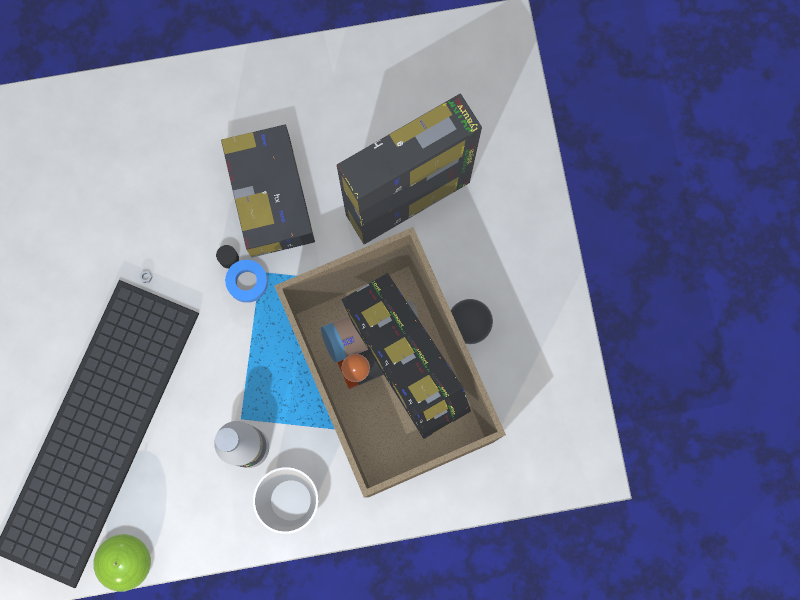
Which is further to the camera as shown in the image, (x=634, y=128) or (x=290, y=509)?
(x=634, y=128)

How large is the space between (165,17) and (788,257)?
1425 mm

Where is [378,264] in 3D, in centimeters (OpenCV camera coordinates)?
(-3.0, -5.0, 168.6)

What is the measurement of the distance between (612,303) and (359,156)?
1.078m

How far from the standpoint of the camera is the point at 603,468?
5.741 feet

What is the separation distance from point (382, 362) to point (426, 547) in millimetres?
942

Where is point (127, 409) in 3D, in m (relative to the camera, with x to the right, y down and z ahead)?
(-0.400, 0.161, 1.747)

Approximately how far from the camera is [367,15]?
8.478ft

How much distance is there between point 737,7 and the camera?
8.490 feet

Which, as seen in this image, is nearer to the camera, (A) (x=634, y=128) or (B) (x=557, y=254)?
(B) (x=557, y=254)

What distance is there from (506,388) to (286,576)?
841mm

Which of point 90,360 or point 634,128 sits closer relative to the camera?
point 90,360

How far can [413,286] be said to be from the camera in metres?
1.791

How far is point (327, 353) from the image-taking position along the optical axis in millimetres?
1774

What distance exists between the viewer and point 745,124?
2544mm

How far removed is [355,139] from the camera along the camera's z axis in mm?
1833

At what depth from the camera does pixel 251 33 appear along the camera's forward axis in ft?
8.455

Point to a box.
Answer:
(410,168)
